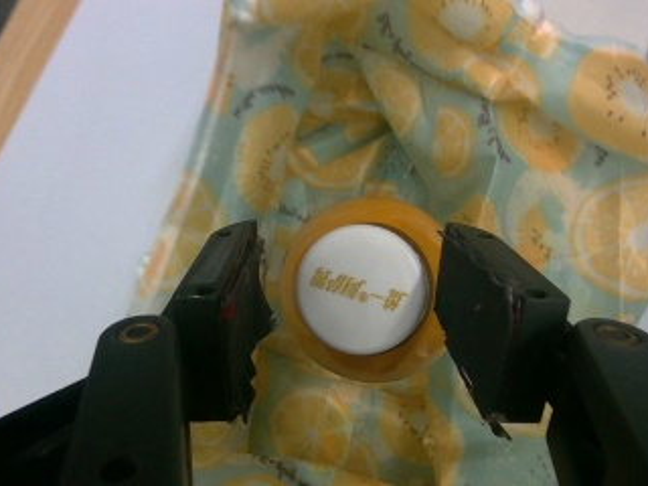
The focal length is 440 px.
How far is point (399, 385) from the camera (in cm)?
24.3
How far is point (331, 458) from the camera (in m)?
0.224
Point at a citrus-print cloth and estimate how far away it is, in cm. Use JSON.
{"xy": [436, 104], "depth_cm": 19.4}
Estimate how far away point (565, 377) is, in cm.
7.1
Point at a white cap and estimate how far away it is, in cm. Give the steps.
Location: (361, 286)
Opposite edges: (296, 289), (428, 289)
Apparent size = 428 - 296 = 132 px
Real size ~ 2.9 cm
Depth = focal length * real size / apparent size = 440 * 2.9 / 132 = 9.7 cm
